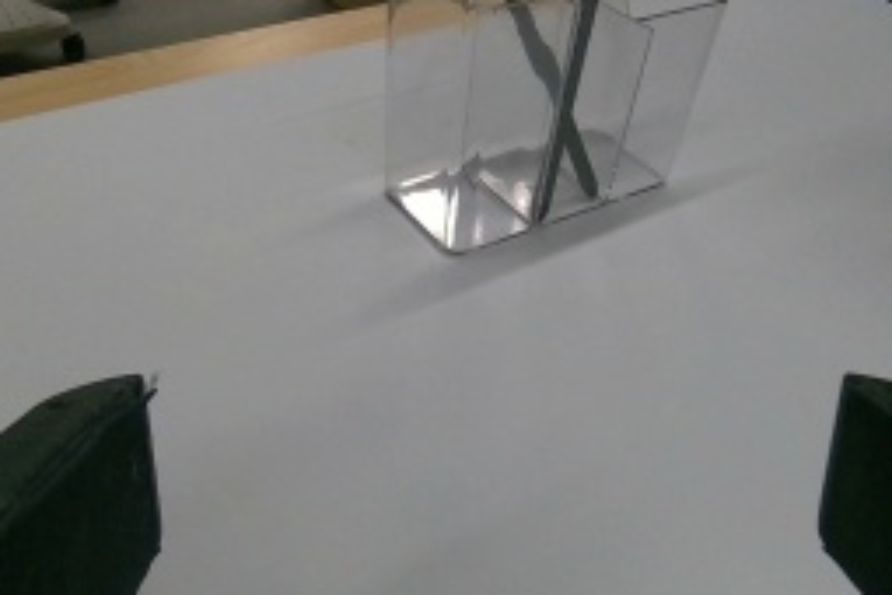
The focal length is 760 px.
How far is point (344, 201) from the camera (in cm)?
34.0
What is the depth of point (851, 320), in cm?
29.9
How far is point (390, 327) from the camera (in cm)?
28.4
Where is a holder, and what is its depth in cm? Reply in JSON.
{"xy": [547, 68], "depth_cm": 27.1}
